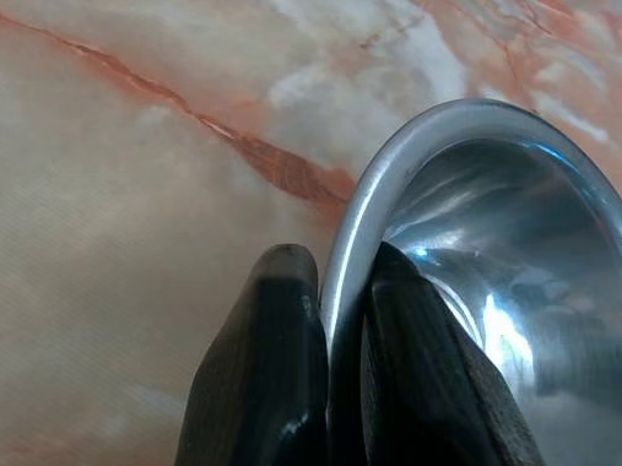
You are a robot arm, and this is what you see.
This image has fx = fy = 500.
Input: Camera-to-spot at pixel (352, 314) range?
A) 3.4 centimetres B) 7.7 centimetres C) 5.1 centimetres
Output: B
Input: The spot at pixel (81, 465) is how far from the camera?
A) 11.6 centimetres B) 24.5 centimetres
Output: A
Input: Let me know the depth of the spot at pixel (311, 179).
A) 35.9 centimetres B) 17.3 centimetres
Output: B
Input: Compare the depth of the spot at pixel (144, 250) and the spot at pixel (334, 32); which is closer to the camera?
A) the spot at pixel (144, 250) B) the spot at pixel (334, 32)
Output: A
